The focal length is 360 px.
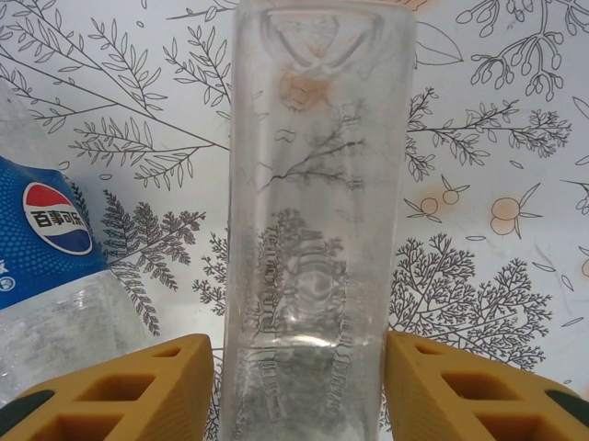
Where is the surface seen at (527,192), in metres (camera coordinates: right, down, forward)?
(0.091, -0.011, 0.141)

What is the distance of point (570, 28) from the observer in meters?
0.134

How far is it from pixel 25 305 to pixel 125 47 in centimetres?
9.7

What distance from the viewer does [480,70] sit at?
0.446 feet

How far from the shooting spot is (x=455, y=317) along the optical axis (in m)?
0.147

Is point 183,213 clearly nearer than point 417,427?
No

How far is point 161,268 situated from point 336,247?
88 mm

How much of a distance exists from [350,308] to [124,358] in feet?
0.169

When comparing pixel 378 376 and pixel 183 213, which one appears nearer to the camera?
pixel 378 376

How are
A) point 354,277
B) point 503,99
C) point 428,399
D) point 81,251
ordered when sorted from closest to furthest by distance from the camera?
point 428,399
point 354,277
point 81,251
point 503,99

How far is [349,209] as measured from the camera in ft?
0.282

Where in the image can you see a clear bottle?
(313, 184)

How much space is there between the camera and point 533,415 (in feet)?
0.190

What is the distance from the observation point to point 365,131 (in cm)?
8.4

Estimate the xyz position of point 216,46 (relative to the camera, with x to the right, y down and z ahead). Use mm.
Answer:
(-30, -65, 135)

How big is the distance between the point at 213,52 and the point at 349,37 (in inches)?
2.88

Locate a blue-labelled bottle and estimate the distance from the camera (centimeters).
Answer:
(55,230), 10.8 centimeters

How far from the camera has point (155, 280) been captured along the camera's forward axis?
0.146 meters

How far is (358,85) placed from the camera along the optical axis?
82mm
